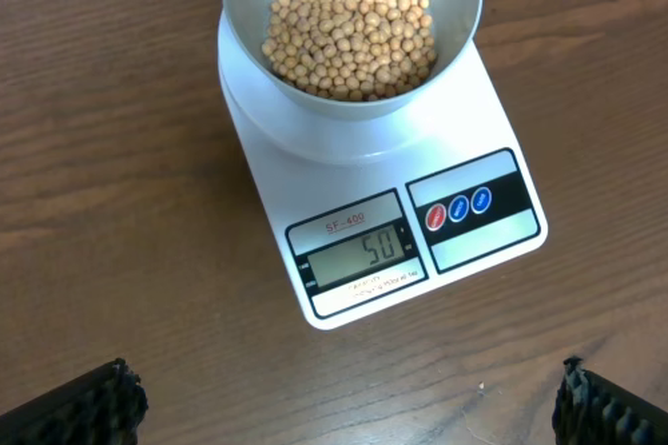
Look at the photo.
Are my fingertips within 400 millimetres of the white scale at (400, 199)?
yep
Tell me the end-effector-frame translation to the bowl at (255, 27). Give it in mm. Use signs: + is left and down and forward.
(49, -74, 174)
